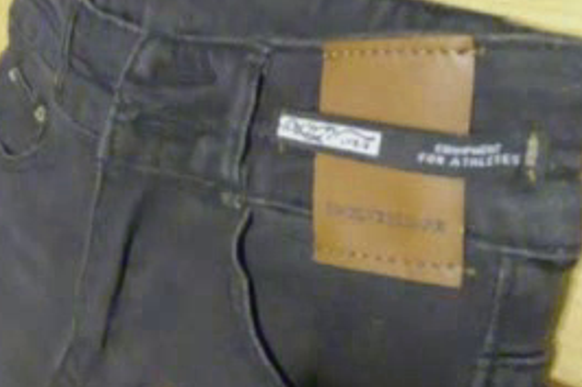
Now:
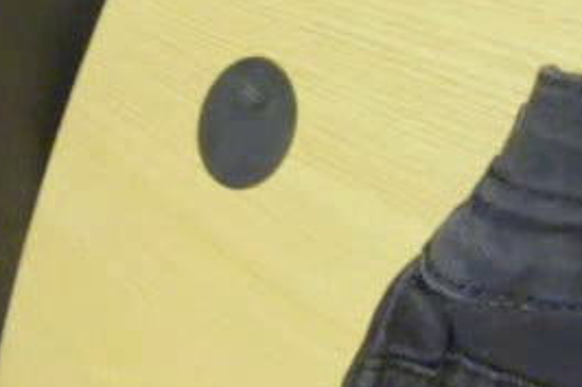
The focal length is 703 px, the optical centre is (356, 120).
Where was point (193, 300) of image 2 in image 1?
out of view
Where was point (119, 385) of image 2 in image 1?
out of view
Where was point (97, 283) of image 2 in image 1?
out of view
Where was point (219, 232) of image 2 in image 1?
out of view
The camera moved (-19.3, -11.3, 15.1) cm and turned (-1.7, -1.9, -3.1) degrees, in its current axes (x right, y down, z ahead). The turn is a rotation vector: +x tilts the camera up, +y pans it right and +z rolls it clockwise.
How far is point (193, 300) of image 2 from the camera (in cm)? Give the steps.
Match in image 1: out of view, so can't triangulate
Depth by eye ≈ 26.3 cm
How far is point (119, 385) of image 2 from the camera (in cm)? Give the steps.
Match in image 1: out of view, so can't triangulate
Depth by eye ≈ 28.5 cm
